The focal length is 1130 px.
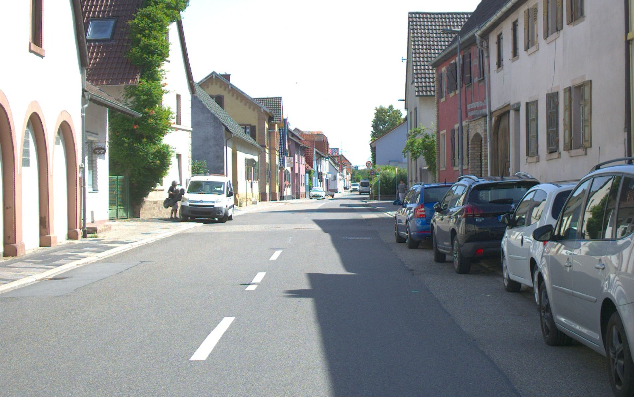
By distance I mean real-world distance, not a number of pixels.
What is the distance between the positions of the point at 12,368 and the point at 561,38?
19.9 meters

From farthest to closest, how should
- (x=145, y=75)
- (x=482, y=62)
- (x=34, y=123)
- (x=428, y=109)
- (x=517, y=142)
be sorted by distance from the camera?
(x=428, y=109) > (x=145, y=75) > (x=482, y=62) > (x=517, y=142) > (x=34, y=123)

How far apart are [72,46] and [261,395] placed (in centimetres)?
2089

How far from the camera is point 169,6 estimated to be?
46.2 m

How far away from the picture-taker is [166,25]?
148ft

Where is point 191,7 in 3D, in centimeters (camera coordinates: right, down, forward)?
(-522, -785, 4783)

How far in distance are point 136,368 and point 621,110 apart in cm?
1499

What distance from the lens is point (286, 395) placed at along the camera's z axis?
7.92 metres

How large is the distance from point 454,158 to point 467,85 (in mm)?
5482

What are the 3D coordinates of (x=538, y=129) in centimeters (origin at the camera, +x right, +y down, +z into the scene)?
(566, -163, 2861)

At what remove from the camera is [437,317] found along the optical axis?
41.5ft

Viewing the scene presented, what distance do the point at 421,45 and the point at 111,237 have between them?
1475 inches

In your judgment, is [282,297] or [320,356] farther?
[282,297]

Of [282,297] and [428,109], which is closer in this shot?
[282,297]

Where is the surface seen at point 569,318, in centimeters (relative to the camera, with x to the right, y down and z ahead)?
(219, 106, 974)

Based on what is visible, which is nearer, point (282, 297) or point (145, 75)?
point (282, 297)

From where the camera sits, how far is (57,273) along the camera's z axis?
19429 millimetres

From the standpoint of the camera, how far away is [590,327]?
8842 millimetres

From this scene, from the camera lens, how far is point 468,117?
41399 millimetres

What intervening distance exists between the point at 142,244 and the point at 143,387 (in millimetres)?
19435

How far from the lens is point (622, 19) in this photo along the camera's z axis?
858 inches

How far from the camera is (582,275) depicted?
29.3ft

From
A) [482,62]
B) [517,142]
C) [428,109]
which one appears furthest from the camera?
[428,109]
